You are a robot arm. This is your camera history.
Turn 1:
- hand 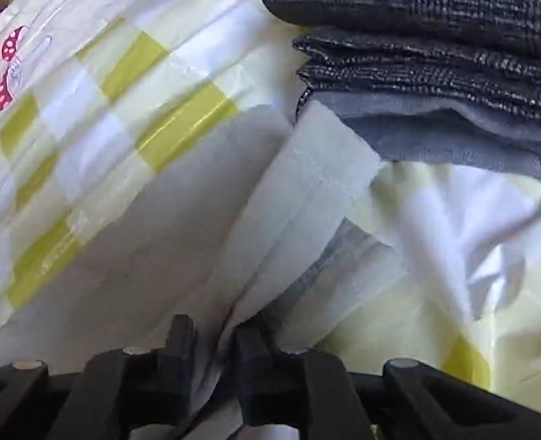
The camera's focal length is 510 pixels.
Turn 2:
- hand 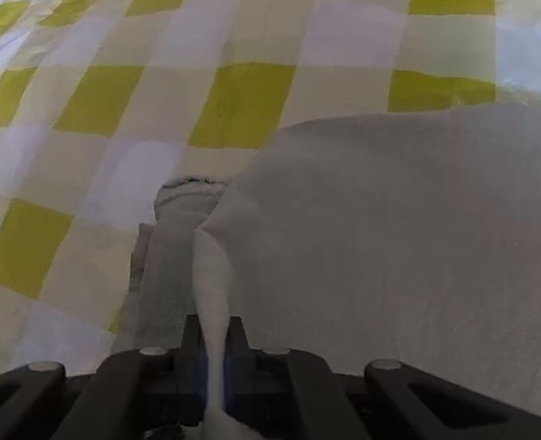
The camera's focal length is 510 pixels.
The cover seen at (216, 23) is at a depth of 31.5 centimetres.
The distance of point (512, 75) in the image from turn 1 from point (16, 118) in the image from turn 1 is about 43.2 centimetres.
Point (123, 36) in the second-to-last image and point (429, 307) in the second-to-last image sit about 33.3 centimetres from each other.
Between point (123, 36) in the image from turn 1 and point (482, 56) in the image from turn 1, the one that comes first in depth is point (482, 56) in the image from turn 1.
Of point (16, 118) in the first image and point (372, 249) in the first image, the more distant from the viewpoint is point (16, 118) in the first image.
